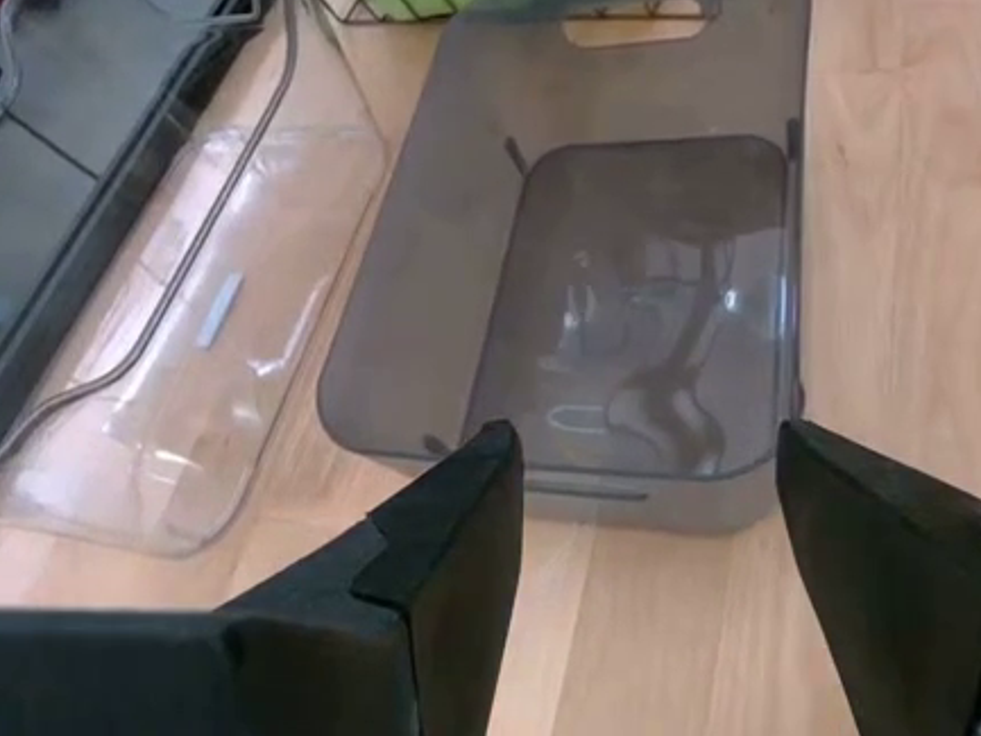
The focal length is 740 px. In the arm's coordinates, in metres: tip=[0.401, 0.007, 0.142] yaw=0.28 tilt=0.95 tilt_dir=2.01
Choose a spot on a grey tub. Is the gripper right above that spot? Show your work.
Grey tub: pixel (596, 263)
Where the gripper would land: (716, 653)
Offset right in the image ≈ -0.034 m
Offset up in the image ≈ 0.156 m
Image right, in the arm's axes = (cos(yaw), sin(yaw)) = (cos(0.28), sin(0.28)) = (0.961, 0.276)
Image up, in the arm's axes = (-sin(yaw), cos(yaw)) = (-0.276, 0.961)
Move = offset right * image right + offset up * image up = -0.034 * (0.961, 0.276) + 0.156 * (-0.276, 0.961) = (-0.076, 0.141) m
New position = tip + move = (0.401, 0.007) + (-0.076, 0.141) = (0.325, 0.148) m
Length of the move = sqrt((-0.076)^2 + 0.141^2) = 0.160 m
Lined up (within 0.02 m)? 0.160 >= 0.02, so no
